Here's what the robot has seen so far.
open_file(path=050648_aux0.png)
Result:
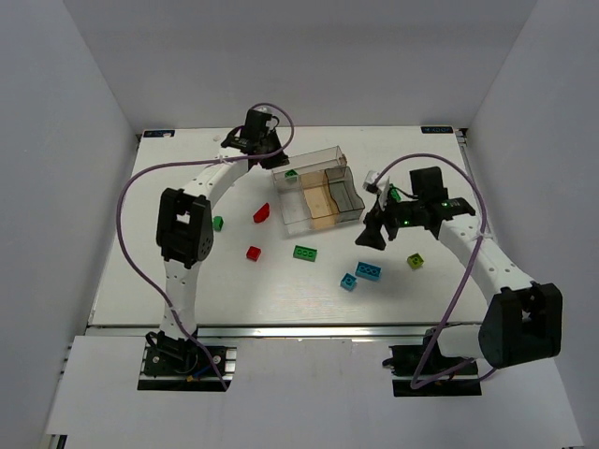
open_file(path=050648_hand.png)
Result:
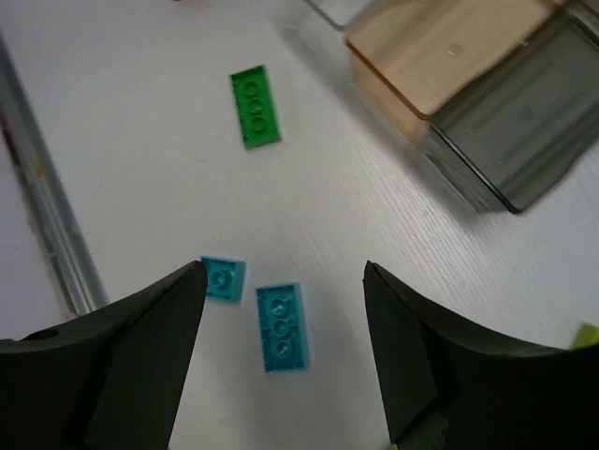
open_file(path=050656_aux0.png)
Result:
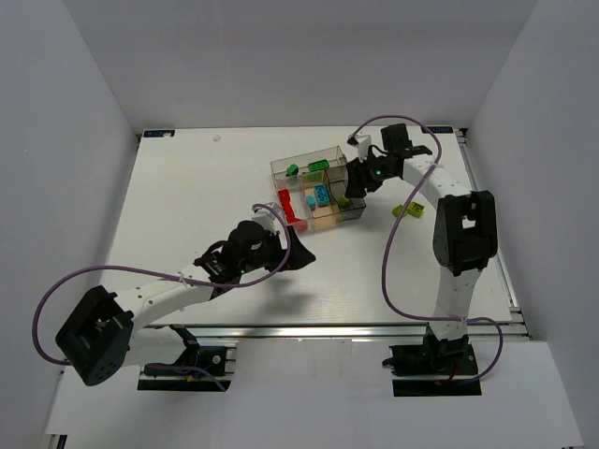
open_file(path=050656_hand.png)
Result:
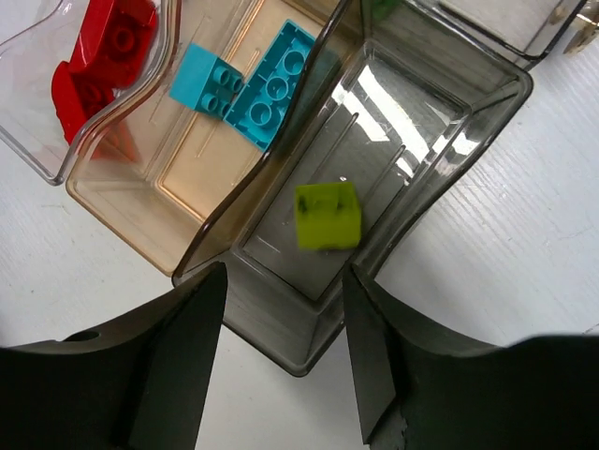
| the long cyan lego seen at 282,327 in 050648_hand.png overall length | 6.3 cm |
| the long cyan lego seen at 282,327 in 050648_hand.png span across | 3.3 cm |
